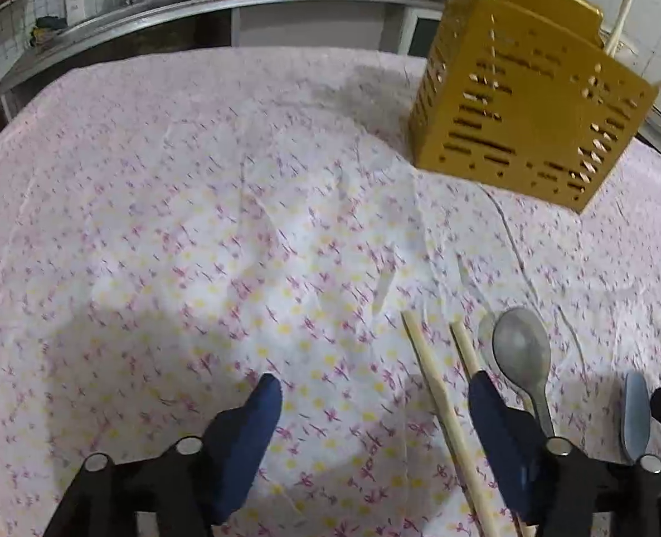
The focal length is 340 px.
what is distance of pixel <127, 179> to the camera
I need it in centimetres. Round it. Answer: From the viewpoint of this photo, pixel <127, 179> is 19 centimetres away.
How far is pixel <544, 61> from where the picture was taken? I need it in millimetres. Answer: The range from the camera to pixel <544, 61> is 148 millimetres.
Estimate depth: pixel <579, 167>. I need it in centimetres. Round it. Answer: Pixel <579, 167> has a depth from the camera of 20 centimetres.
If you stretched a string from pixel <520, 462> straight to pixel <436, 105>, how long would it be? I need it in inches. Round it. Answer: The 3D distance between pixel <520, 462> and pixel <436, 105> comes to 8 inches.
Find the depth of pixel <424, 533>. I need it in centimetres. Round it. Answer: Pixel <424, 533> lies at roughly 10 centimetres from the camera.
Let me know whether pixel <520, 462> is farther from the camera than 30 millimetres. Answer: Yes.
